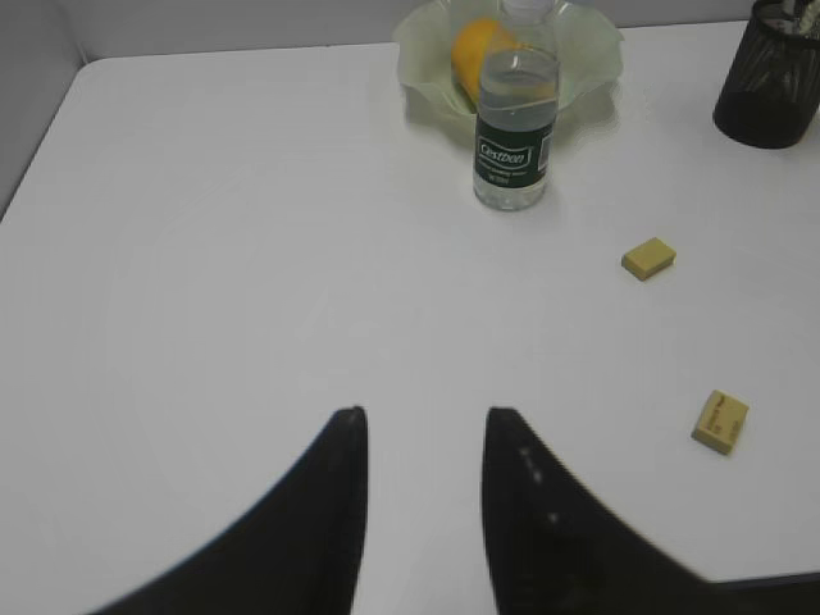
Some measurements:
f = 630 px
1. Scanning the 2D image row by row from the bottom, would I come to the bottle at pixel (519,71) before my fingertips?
No.
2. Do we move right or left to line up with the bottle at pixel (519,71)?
Going by the photo, right.
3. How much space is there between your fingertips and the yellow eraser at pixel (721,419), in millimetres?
Approximately 306 millimetres.
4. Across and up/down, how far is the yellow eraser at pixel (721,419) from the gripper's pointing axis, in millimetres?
Shift 176 millimetres to the right and 131 millimetres down.
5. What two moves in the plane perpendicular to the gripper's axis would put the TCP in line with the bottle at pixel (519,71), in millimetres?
To line the gripper up with the bottle at pixel (519,71) in its own frame, it should move 69 millimetres to the right and 54 millimetres up.
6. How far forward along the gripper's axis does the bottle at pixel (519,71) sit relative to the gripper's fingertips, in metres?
Roughly 0.348 metres.
